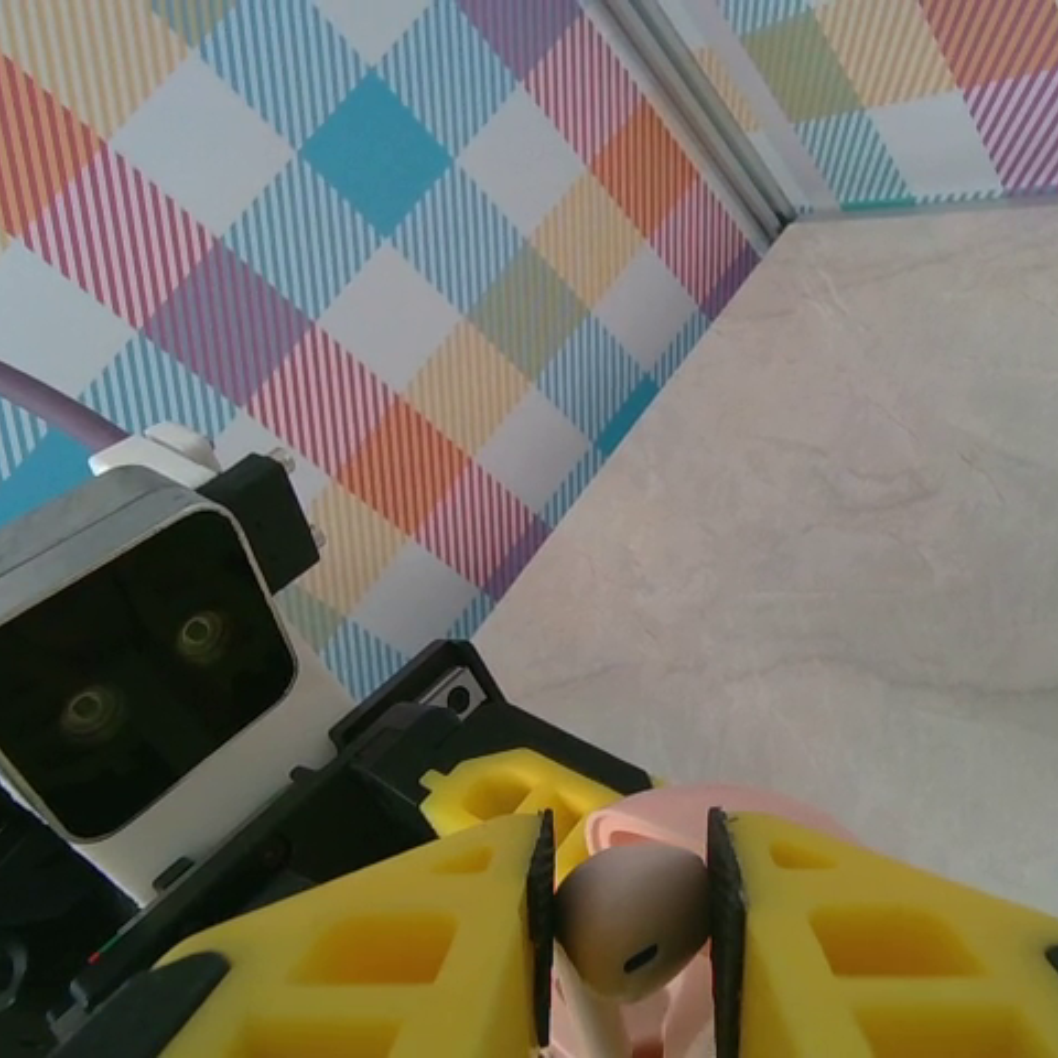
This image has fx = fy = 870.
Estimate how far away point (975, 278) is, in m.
0.599
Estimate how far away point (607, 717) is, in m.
0.577
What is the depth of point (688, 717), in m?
0.531
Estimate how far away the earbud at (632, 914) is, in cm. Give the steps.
Physical size ≈ 1.6 cm
Opposite edges: (632, 845), (632, 1001)
Size in pixels = 1001 - 845 = 156 px
Depth = focal length × physical size / size in pixels = 870 × 1.6 / 156 = 8.9 cm
